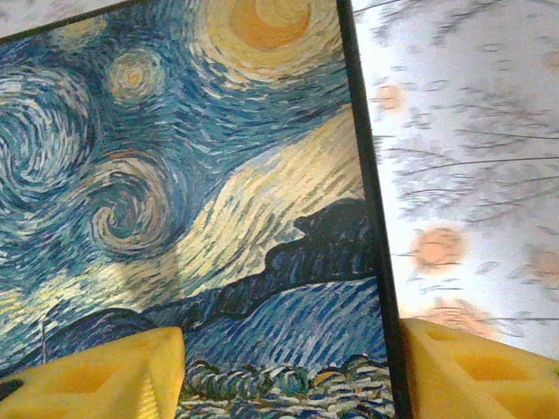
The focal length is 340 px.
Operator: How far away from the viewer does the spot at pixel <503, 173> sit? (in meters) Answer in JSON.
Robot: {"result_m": 0.158}
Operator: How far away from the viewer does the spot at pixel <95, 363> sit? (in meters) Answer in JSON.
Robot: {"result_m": 0.071}
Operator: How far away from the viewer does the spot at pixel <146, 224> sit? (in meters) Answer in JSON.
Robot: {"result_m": 0.102}
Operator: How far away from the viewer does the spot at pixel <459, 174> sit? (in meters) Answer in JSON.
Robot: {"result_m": 0.163}
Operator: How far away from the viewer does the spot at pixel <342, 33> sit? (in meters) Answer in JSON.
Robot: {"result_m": 0.096}
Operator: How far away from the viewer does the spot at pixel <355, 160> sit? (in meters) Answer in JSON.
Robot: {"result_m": 0.092}
